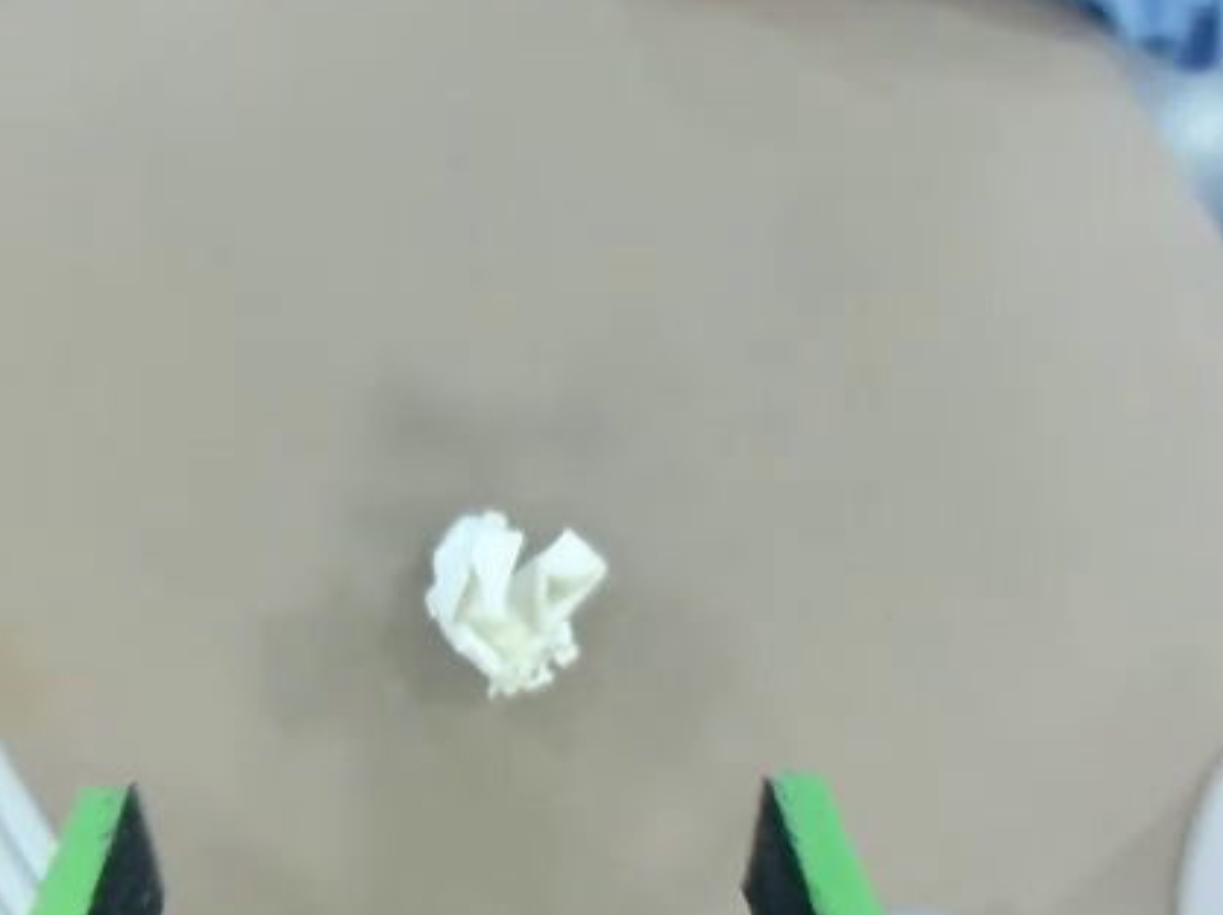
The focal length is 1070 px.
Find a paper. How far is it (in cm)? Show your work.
Location: (505, 614)
Endpoints: (429, 589), (569, 623)
Size in pixels = √((569 − 429)² + (623 − 589)²) = 144 px
True size ≈ 5.6 cm
Distance = focal length × true size / size in pixels = 1070 × 5.6 / 144 = 41.6 cm
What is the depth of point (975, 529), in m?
0.409
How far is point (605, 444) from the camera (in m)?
0.412
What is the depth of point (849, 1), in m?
0.417
